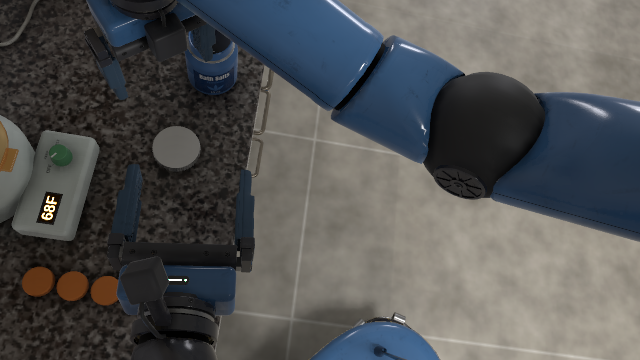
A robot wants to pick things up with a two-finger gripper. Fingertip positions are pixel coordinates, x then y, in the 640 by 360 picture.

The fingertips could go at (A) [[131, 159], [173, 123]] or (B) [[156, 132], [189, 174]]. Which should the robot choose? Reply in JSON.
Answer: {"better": "B", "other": "slips"}

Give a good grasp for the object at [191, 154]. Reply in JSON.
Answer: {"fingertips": [[147, 156], [206, 144]]}

